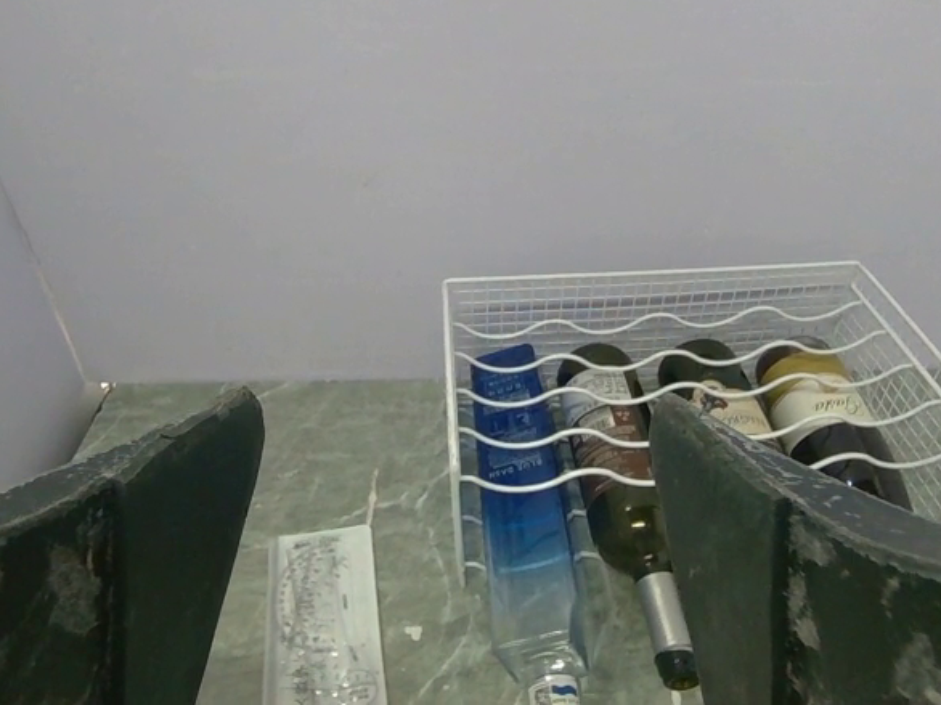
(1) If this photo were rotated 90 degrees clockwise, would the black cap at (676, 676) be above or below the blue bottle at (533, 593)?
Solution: Below
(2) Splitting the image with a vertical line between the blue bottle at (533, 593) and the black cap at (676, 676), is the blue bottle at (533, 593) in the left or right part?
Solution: Left
